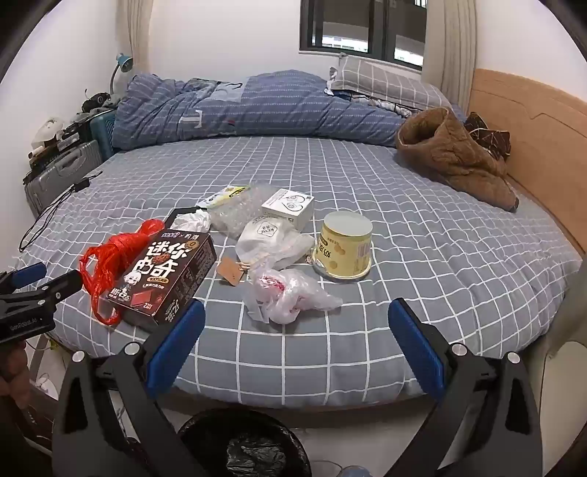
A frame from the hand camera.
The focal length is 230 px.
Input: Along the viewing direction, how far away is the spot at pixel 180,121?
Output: approx. 84.0 cm
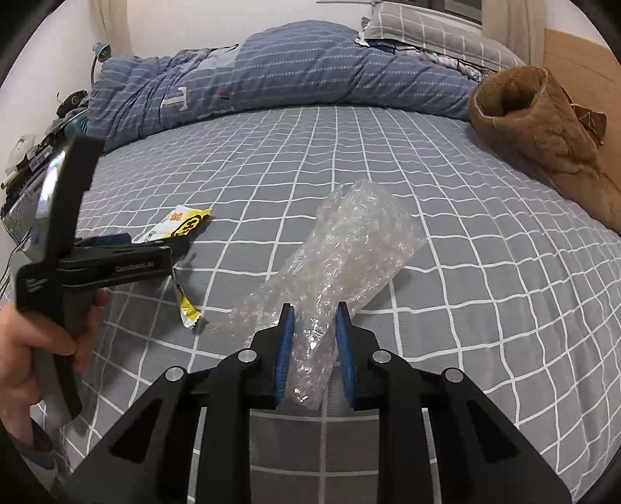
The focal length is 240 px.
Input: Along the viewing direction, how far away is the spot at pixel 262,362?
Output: approx. 7.4 cm
